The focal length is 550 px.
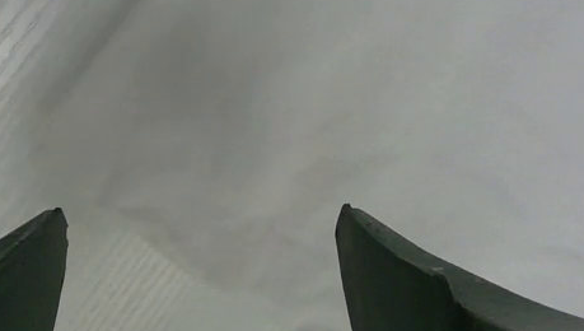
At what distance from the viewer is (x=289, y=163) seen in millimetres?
205

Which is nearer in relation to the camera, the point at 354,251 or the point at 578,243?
the point at 354,251

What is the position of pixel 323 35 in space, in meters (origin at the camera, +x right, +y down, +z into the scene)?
(0.010, -0.047, 0.199)

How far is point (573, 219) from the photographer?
26.0 cm

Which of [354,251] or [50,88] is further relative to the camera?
[50,88]

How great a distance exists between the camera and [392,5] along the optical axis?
8.13 inches

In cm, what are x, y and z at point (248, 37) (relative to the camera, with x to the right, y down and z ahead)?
(-1.6, -4.4, 19.0)

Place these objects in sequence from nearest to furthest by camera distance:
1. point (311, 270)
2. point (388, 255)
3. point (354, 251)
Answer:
1. point (388, 255)
2. point (354, 251)
3. point (311, 270)

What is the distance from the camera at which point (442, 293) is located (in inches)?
3.68

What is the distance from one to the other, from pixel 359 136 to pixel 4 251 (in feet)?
0.461

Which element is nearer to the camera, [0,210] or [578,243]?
[0,210]

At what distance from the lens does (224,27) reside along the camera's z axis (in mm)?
186

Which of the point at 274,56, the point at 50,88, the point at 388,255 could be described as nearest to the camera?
the point at 388,255

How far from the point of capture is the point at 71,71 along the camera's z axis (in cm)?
17.1

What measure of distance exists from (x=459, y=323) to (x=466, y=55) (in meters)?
0.159

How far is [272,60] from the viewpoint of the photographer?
0.639ft

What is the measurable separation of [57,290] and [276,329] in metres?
0.108

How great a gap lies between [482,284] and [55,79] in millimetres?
138

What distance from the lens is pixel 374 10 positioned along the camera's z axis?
204mm

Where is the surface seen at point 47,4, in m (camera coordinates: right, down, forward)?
(-0.077, -0.051, 0.164)

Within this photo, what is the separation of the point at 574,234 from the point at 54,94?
8.90 inches

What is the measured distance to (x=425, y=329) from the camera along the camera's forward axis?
0.095m

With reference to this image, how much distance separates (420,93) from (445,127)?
0.018 metres
